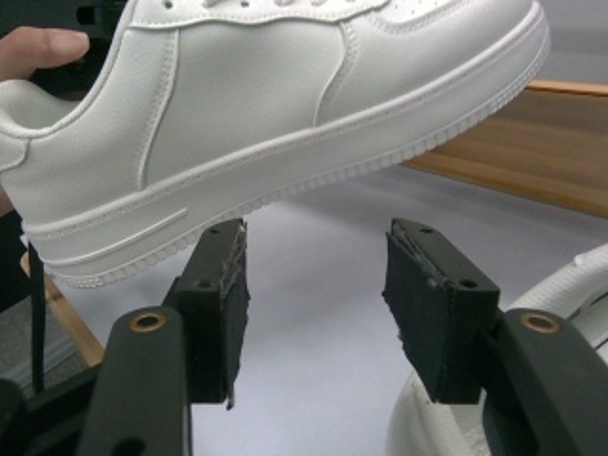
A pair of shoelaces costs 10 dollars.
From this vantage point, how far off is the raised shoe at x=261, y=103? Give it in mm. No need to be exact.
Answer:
178
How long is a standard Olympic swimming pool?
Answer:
A standard Olympic swimming pool is 50 metres long.
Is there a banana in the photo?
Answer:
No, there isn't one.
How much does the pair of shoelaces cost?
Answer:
The pair of shoelaces costs 10 dollars.
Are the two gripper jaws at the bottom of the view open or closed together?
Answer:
The gripper jaws are open, with a gap between them.
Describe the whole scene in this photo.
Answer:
A white shoe with a ridged sole is tilted across the top of the view, above a pale flat surface. Two dark gripper jaws reach in from below, and part of another white object shows at the lower right. A wooden edge runs along the right side in the background, and part of a hand is visible at the upper left.
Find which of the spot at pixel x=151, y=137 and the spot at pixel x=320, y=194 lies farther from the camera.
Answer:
spot at pixel x=320, y=194
